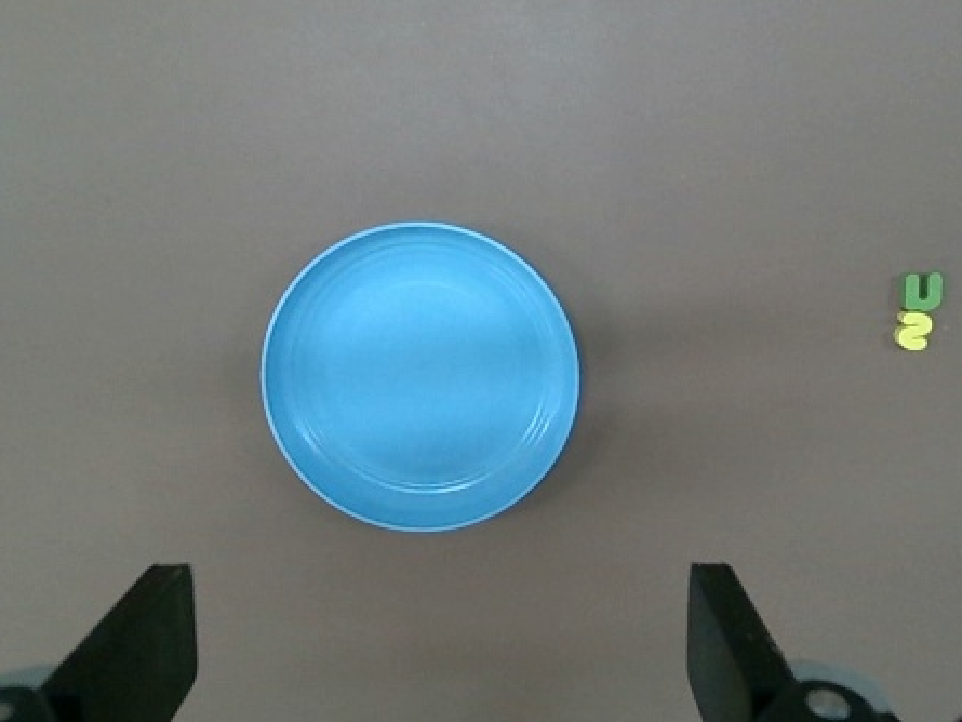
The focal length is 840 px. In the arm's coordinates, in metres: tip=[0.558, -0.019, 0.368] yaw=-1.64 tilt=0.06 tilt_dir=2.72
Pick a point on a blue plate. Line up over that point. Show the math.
Blue plate: pixel (420, 353)
Spot straight below the gripper: (494, 276)
Offset right in the image ≈ -0.048 m
Offset up in the image ≈ -0.049 m
Image right, in the arm's axes = (cos(yaw), sin(yaw)) = (cos(-1.64), sin(-1.64)) = (-0.069, -0.998)
Image up, in the arm's axes = (-sin(yaw), cos(yaw)) = (0.998, -0.069)
Move = offset right × image right + offset up × image up = -0.048 × (-0.069, -0.998) + (-0.049) × (0.998, -0.069) = (-0.046, 0.051) m
Target = tip + move = (0.558, -0.019) + (-0.046, 0.051) = (0.512, 0.032) m
Distance to move = √((-0.046)² + 0.051²) = 0.069 m
Lined up already (within 0.02 m)? 0.069 ≥ 0.02, so no
